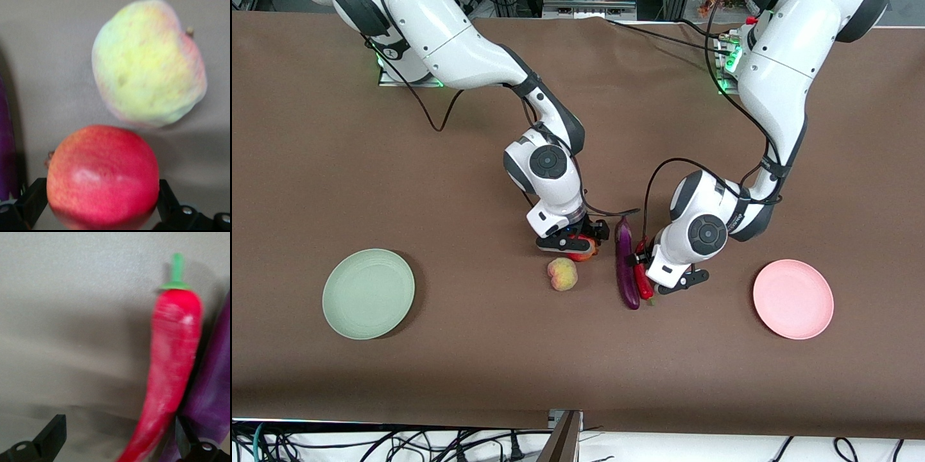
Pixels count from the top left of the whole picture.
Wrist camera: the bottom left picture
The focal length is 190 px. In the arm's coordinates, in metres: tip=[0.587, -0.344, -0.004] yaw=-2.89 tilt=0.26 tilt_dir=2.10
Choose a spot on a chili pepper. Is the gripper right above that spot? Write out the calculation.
Chili pepper: pixel (169, 371)
Where the gripper would land: (121, 419)
Error right in the image ≈ 0.034 m
Error up in the image ≈ 0.056 m
Image right, in the arm's axes = (cos(yaw), sin(yaw)) = (cos(-2.89), sin(-2.89)) = (-0.969, -0.249)
Image up, in the arm's axes = (-sin(yaw), cos(yaw)) = (0.249, -0.969)
Move = error right * image right + error up * image up = 0.034 * (-0.969, -0.249) + 0.056 * (0.249, -0.969) = (-0.019, -0.063) m
Target = tip + move = (0.587, -0.344) + (-0.019, -0.063) = (0.568, -0.407) m
Length of the move = sqrt((-0.019)^2 + (-0.063)^2) = 0.066 m
Lined up (within 0.02 m)? 0.066 >= 0.02, so no
